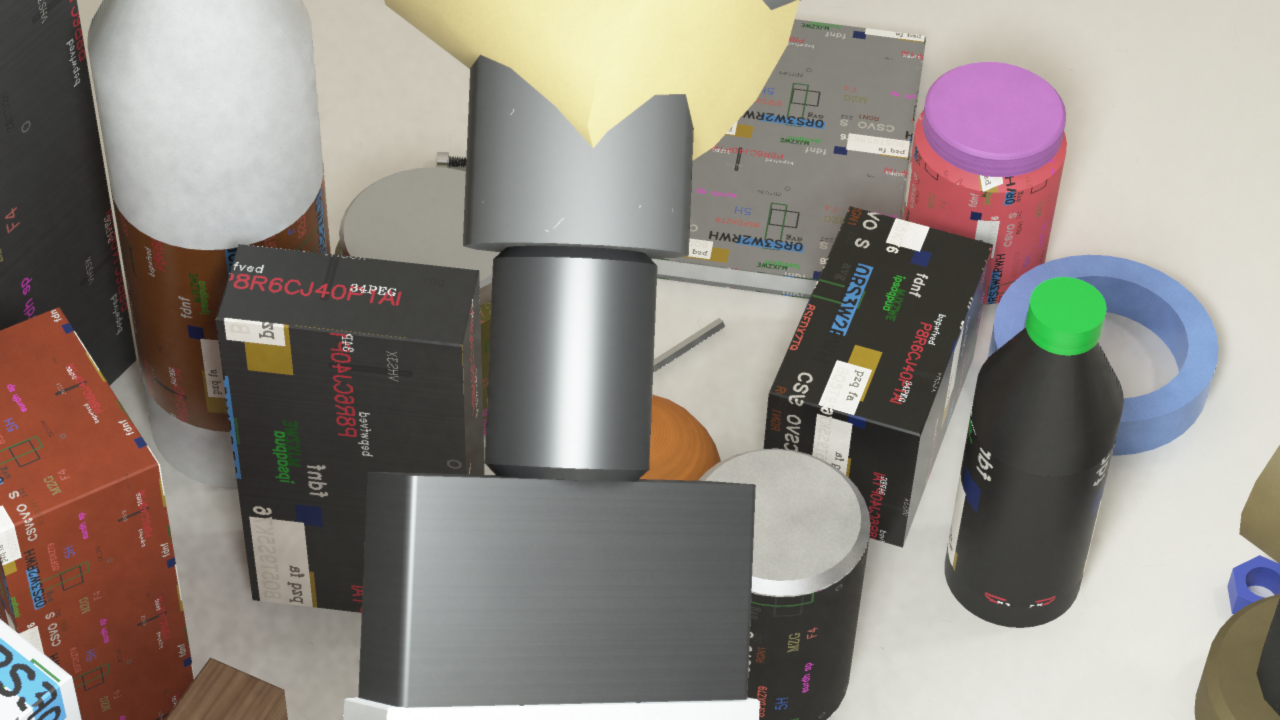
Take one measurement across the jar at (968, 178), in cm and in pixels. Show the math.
Real span ≈ 6.9 cm
Edge pixels: (910, 167), (1057, 196)
Span in the image = √((1057 − 910)² + (196 − 167)²) = 150 px
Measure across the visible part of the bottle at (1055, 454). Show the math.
Real span ≈ 5.9 cm
Edge pixels: (966, 438), (1109, 465)
Span in the image = √((1109 − 966)² + (465 − 438)²) = 146 px
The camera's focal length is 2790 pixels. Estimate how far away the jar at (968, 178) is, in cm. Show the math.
Distance from the camera = focal length × real span ÷ span in the image = 2790 × 6.9 ÷ 150 = 128.3 cm
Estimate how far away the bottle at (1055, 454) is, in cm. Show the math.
Distance from the camera = focal length × real span ÷ span in the image = 2790 × 5.9 ÷ 146 = 112.7 cm
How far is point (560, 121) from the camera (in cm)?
68.3
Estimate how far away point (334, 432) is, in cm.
111.4
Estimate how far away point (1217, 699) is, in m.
1.147
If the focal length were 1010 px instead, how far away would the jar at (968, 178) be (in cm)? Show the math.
Distance from the camera = focal length × real span ÷ span in the image = 1010 × 6.9 ÷ 150 = 46.5 cm
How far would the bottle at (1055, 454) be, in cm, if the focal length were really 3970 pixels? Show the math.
Distance from the camera = focal length × real span ÷ span in the image = 3970 × 5.9 ÷ 146 = 160.4 cm
